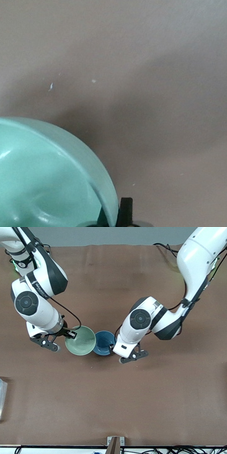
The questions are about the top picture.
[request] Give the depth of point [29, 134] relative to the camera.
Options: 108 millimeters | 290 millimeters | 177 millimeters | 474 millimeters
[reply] 177 millimeters
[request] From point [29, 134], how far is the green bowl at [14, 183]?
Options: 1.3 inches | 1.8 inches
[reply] 1.8 inches
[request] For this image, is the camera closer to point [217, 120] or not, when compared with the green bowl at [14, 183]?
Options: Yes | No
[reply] No
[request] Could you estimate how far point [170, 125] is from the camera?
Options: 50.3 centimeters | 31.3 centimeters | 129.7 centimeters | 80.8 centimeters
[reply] 31.3 centimeters
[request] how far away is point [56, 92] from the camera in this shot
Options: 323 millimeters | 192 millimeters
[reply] 323 millimeters
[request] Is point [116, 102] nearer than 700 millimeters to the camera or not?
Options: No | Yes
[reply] Yes
